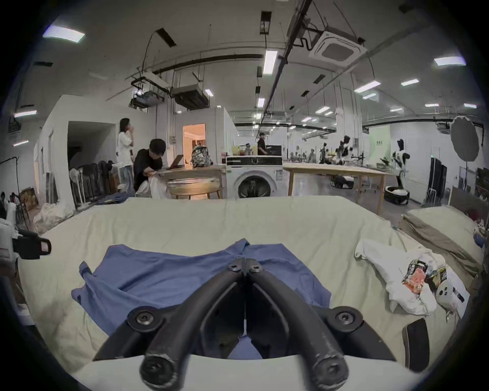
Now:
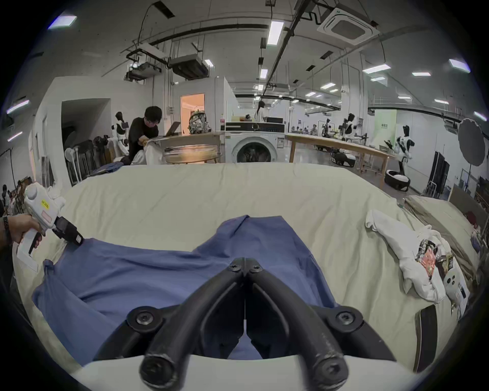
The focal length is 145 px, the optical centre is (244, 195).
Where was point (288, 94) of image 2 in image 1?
[285, 121]
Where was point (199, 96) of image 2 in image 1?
[200, 125]
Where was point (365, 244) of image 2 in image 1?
[353, 273]
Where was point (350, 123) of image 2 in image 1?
[346, 146]
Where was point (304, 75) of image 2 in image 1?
[300, 101]
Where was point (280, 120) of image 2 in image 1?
[279, 147]
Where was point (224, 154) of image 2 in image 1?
[226, 187]
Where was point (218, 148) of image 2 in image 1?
[220, 181]
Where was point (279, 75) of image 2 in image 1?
[276, 103]
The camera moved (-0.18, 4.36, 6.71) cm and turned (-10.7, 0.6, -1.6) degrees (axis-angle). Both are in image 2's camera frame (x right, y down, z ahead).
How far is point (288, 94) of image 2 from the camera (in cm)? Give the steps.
Match in image 1: (285, 121)
Lens distortion: too large to triangulate
Estimated depth ≈ 662.2 cm
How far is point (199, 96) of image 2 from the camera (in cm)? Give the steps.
Match in image 1: (200, 125)
Lens distortion: too large to triangulate
Estimated depth ≈ 528.0 cm
